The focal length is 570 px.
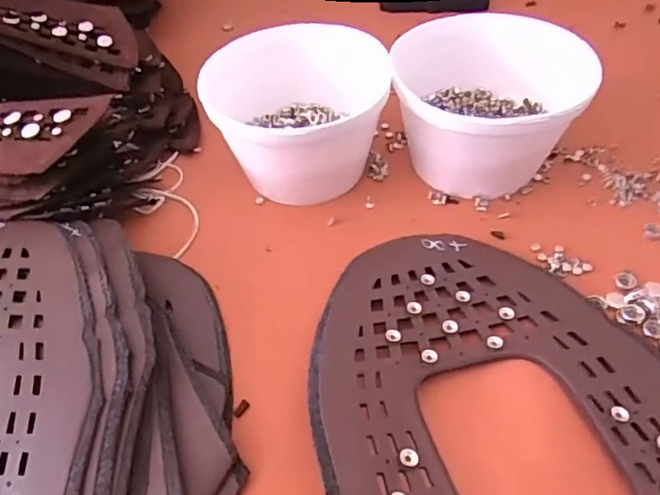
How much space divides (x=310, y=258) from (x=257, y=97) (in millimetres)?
141

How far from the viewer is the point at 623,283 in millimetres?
347

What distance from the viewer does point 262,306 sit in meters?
0.345

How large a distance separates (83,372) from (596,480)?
244 millimetres

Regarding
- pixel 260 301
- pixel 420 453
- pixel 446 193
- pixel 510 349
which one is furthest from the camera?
pixel 446 193

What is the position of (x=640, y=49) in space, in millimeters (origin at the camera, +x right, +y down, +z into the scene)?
(270, -172, 516)

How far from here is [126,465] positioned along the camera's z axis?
0.251 metres

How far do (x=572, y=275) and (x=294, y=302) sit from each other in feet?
0.550

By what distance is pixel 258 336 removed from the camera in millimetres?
329

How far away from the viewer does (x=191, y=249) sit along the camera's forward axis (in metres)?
0.378

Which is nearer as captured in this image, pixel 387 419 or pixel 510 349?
pixel 387 419

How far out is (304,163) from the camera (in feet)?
1.199

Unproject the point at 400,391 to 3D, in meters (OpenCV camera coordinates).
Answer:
(0.035, 0.072, 0.289)

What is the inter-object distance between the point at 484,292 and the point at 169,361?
18.2cm

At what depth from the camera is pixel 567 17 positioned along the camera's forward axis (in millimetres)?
566

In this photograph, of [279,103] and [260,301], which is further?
[279,103]

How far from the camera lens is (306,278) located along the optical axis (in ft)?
1.182

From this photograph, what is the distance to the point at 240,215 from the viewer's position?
403 mm

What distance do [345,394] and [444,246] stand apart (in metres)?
0.129

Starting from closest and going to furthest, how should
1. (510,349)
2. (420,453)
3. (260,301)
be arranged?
(420,453), (510,349), (260,301)

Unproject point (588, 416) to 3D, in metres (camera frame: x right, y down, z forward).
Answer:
(0.127, 0.083, 0.289)

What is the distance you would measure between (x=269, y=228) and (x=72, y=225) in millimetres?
126

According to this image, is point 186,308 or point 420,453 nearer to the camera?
point 420,453
